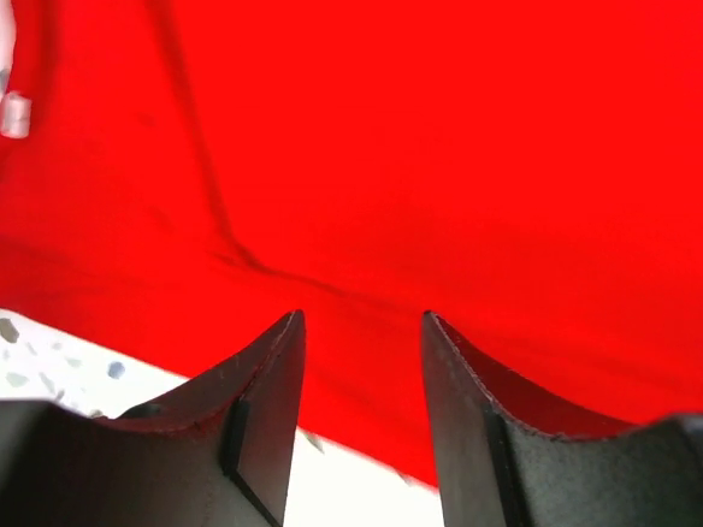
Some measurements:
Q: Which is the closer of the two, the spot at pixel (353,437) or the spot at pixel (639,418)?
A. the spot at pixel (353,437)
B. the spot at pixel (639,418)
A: B
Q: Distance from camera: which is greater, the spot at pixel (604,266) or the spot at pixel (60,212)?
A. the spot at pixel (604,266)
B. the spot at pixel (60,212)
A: B
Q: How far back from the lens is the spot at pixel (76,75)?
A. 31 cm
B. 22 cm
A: A
